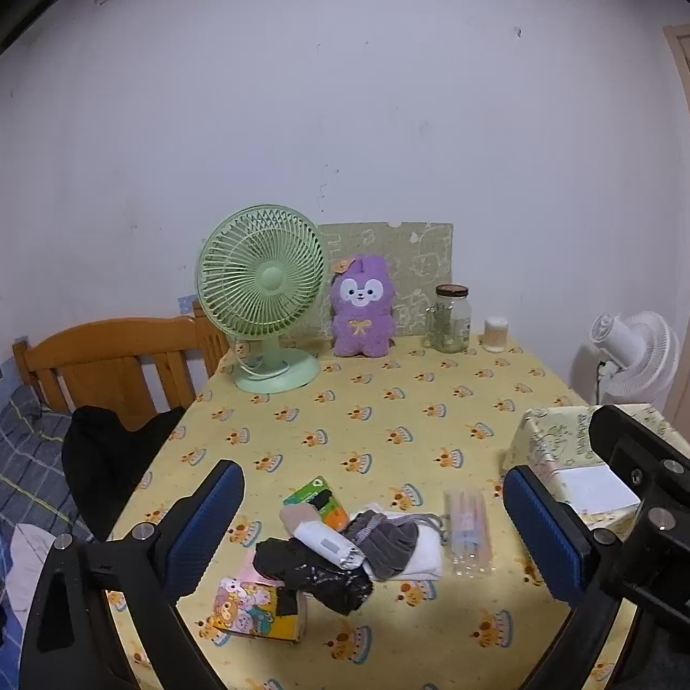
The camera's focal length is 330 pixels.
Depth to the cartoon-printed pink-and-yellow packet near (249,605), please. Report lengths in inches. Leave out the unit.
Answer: 7.8
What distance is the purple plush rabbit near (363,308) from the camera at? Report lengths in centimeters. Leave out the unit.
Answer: 66.6
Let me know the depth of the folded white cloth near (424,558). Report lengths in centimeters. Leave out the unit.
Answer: 25.3
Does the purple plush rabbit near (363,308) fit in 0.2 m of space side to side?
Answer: yes
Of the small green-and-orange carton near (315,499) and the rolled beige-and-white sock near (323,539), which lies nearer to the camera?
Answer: rolled beige-and-white sock
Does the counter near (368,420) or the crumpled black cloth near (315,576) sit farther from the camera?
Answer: counter
